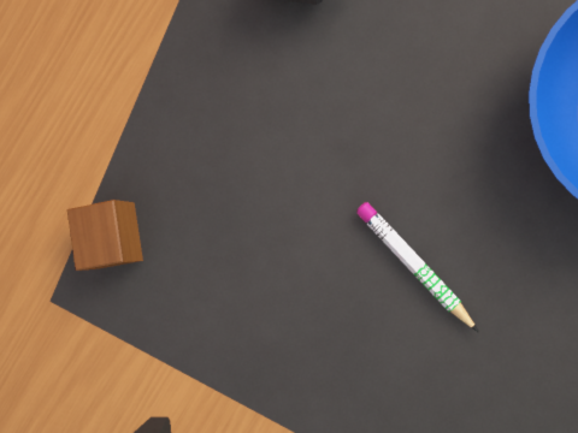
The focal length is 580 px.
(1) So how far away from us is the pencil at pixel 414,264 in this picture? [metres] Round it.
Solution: ~0.29 metres
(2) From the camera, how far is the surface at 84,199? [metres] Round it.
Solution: ~0.34 metres
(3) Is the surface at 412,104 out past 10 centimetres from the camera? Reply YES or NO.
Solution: YES
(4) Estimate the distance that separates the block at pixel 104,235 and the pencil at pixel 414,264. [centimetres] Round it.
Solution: ~16 centimetres
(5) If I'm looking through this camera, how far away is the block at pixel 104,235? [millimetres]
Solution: ~311 millimetres
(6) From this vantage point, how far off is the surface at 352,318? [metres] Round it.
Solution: ~0.30 metres
